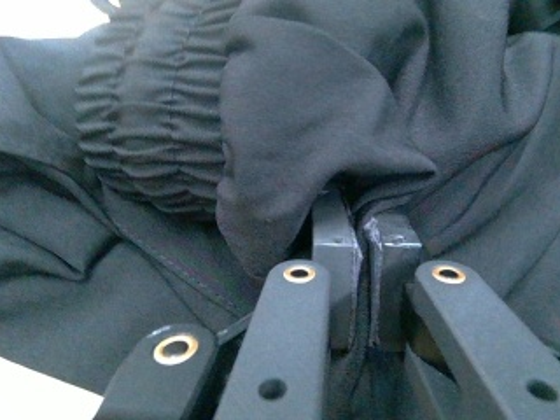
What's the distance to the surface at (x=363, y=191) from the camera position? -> 97 millimetres.
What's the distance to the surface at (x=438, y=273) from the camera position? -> 71 millimetres.
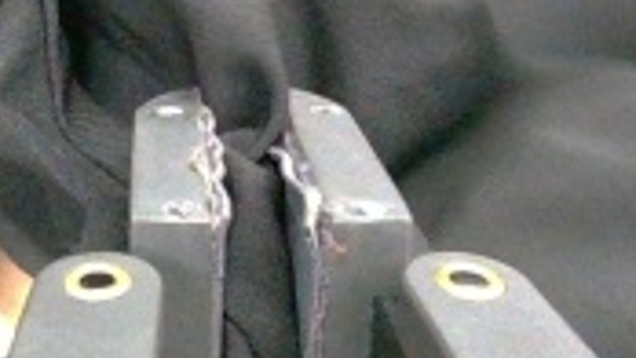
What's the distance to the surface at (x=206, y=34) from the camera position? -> 124 millimetres.
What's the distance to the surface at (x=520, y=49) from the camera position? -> 183 millimetres.
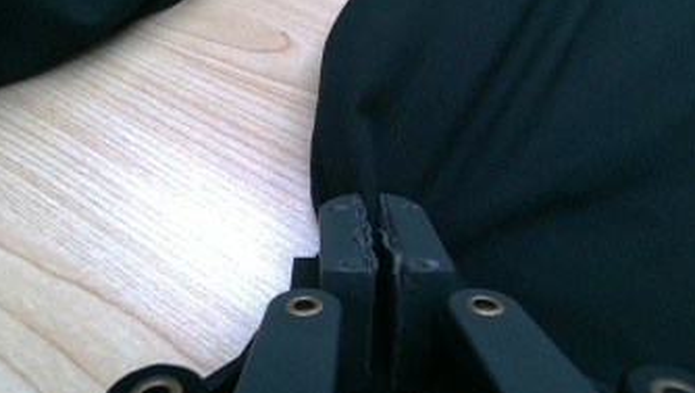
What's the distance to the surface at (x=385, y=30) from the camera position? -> 144 millimetres.
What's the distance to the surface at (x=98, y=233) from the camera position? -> 115 millimetres.
